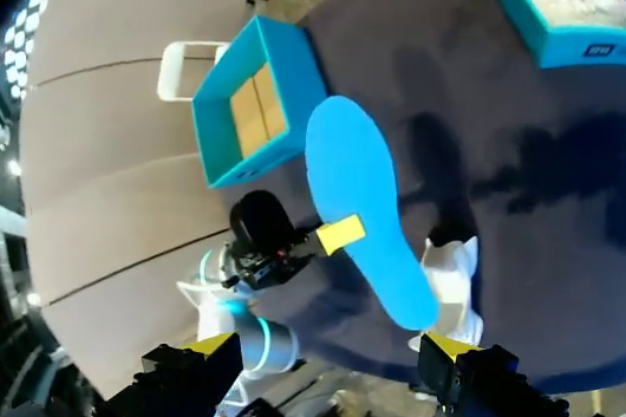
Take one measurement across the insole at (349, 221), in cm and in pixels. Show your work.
True size ≈ 7.5 cm
Edges: (318, 232), (397, 207)
Size in pixels = sqrt((397 - 318)^2 + (232 - 207)^2) = 83 px
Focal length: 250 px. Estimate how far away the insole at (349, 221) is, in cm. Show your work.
Distance from the camera = focal length * true size / size in pixels = 250 * 7.5 / 83 = 22.6 cm
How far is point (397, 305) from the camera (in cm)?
25.2
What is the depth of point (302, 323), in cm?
79.5
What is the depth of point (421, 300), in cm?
24.0
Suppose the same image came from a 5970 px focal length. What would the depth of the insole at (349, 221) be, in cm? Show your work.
Distance from the camera = focal length * true size / size in pixels = 5970 * 7.5 / 83 = 539.5 cm
